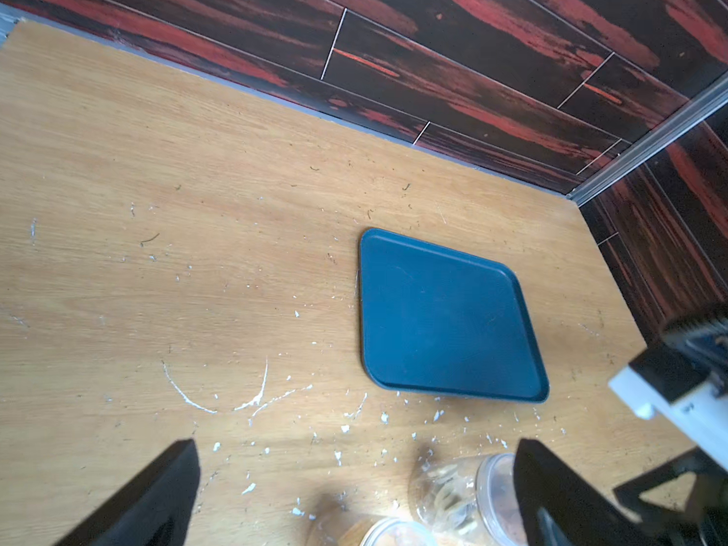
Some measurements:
> Which is the closer of the two, point (599, 35) or point (86, 154)? Answer in a sentence.
Looking at point (599, 35) and point (86, 154), the camera sits closer to point (86, 154).
> Which sits further from the lens, the blue tray at (444, 319) or point (3, 347)? Answer in a sentence.
Of point (3, 347) and the blue tray at (444, 319), the one sitting further away is the blue tray at (444, 319).
> Taking depth into account, what's the distance between point (80, 453) and the blue tray at (444, 319) in mm? Answer in a sentence.
The Euclidean distance from point (80, 453) to the blue tray at (444, 319) measures 417 millimeters.
> Which one is less deep in the scene, point (279, 440) or point (80, 453)? Answer in a sentence.
Out of point (279, 440) and point (80, 453), closest to the camera is point (80, 453).
> How far back from the lens is point (338, 258) in mm? Answer in a sentence.
Looking through the camera, point (338, 258) is about 452 millimeters away.
> What distance is point (353, 294) from the camera at in mm? Answer in a sentence.
The depth of point (353, 294) is 436 millimeters.
